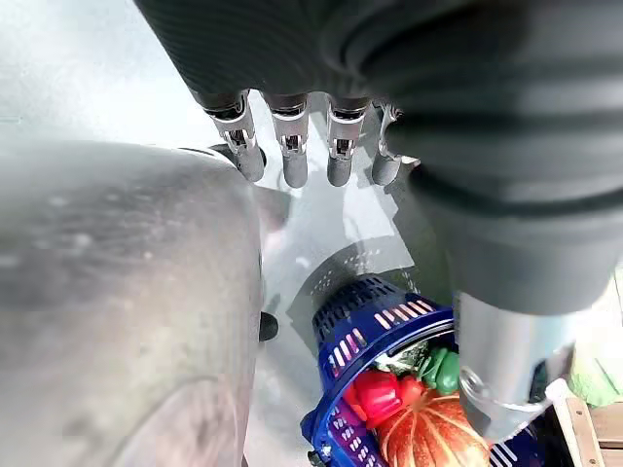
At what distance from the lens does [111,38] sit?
519mm

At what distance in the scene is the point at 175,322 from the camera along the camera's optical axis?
99 millimetres

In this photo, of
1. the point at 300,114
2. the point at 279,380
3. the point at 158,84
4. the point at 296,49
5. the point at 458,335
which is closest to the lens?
the point at 296,49

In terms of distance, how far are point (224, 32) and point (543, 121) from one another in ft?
0.199

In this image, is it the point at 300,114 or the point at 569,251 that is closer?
the point at 569,251

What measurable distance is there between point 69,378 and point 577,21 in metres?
0.113

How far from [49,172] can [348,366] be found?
371 millimetres

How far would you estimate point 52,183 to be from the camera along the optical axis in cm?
11.4

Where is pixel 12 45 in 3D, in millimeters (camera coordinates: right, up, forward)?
(-515, 350, 500)

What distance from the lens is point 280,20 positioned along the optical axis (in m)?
0.061

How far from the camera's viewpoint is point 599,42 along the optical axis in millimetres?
37

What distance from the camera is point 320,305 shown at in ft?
2.214

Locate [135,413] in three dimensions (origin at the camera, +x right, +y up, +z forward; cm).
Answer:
(-4.7, -4.1, 7.9)

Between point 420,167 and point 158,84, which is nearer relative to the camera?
point 420,167

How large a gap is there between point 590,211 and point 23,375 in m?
0.114

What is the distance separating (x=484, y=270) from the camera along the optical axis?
6.3 centimetres

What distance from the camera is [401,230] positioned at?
67.3cm

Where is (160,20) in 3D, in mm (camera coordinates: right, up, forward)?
(-34, 49, 65)

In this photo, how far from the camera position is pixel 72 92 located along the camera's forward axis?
0.529m

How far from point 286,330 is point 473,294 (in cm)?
64.4

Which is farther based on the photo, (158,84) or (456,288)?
(158,84)

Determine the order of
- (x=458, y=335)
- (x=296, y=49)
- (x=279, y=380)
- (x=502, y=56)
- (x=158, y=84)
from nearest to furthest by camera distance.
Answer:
1. (x=502, y=56)
2. (x=296, y=49)
3. (x=458, y=335)
4. (x=158, y=84)
5. (x=279, y=380)

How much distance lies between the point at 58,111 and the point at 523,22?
2.374ft
